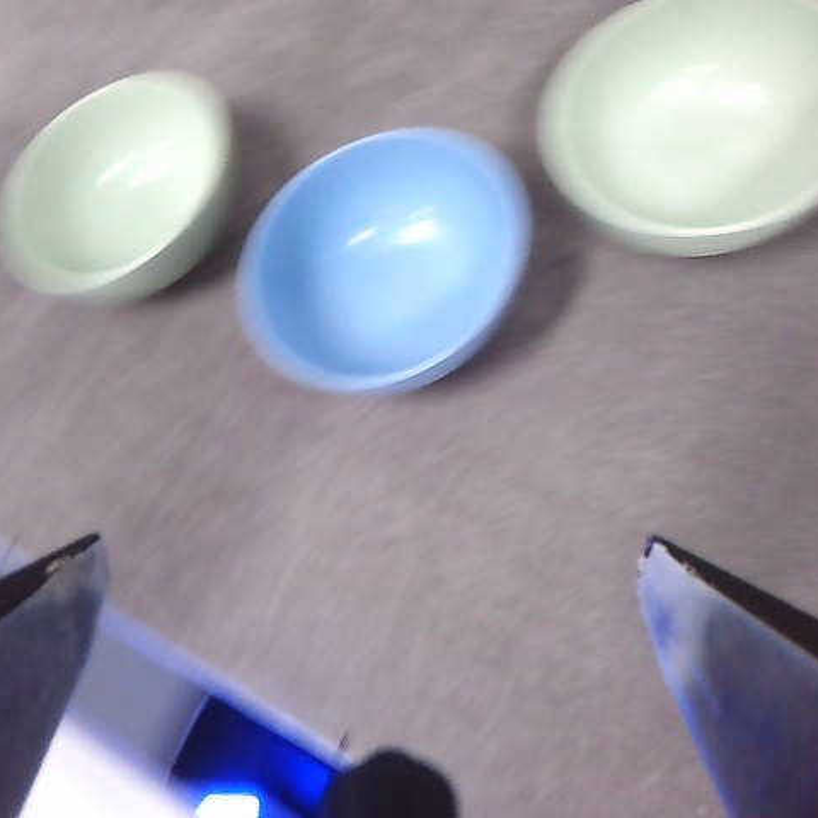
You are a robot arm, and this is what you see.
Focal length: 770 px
**How does the arm need to move the fingertips, in the gripper frame, to reach the top bowl at x=113, y=205, in inches? Answer in JSON. Use signs: + is right and up and forward.**
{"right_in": -6.5, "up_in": 0.6, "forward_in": 14.9}

**If the end effector travels 20in straight along where it's pointed, does it stop short of the blue bowl at x=382, y=268? Answer in JSON.**
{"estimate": false}

